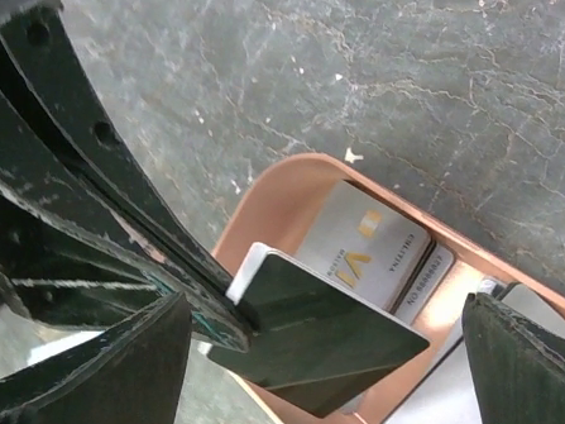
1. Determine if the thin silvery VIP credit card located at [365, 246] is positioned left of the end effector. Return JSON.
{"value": false}
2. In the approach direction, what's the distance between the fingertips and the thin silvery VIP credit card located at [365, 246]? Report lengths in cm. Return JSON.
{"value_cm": 7.0}
